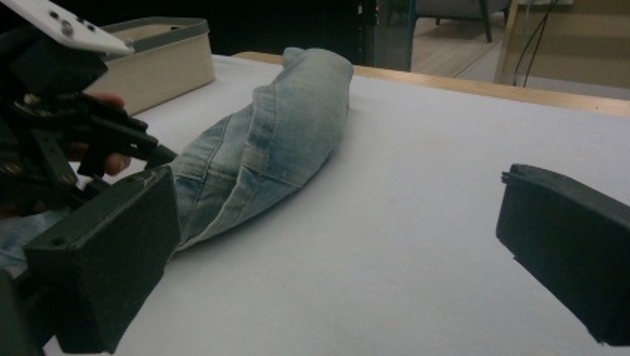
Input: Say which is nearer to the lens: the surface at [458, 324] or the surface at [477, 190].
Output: the surface at [458, 324]
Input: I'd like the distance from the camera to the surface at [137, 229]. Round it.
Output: 7 centimetres
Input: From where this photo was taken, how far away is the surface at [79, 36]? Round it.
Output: 19 centimetres
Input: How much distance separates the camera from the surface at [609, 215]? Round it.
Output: 6 centimetres
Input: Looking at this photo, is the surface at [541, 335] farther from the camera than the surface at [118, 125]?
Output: nope
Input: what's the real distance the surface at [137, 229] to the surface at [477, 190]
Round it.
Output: 24 centimetres
